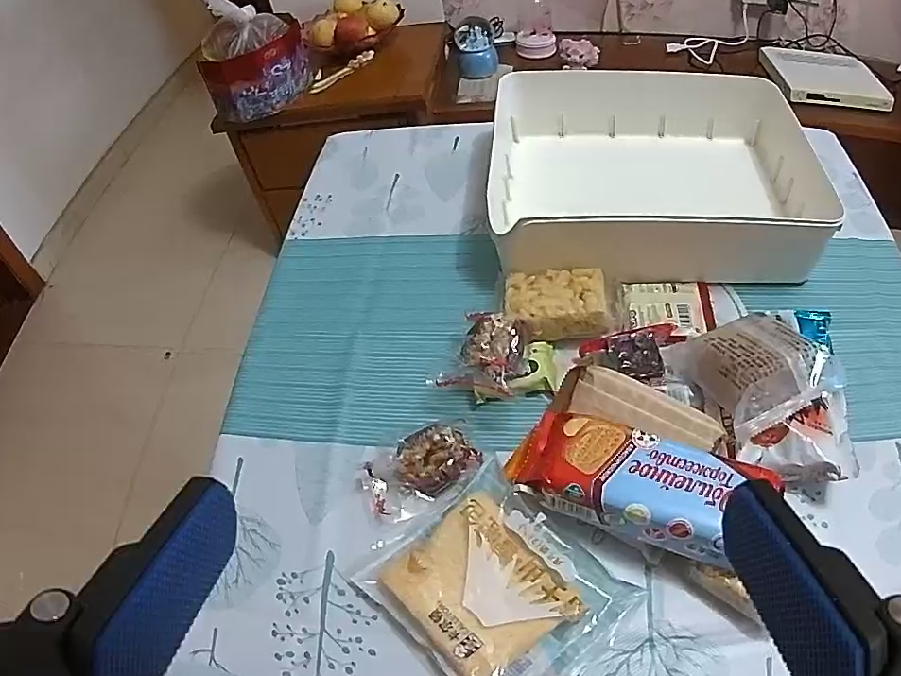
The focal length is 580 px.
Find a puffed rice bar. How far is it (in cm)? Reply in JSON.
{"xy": [558, 303], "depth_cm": 44.4}
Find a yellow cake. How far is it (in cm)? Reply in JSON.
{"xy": [468, 597], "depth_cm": 32.3}
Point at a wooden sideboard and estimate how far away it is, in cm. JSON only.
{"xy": [383, 86], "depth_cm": 112.9}
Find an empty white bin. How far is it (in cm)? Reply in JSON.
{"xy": [657, 251], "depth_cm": 45.3}
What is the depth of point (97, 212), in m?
1.876
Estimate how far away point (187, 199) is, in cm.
182.0
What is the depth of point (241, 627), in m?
0.340
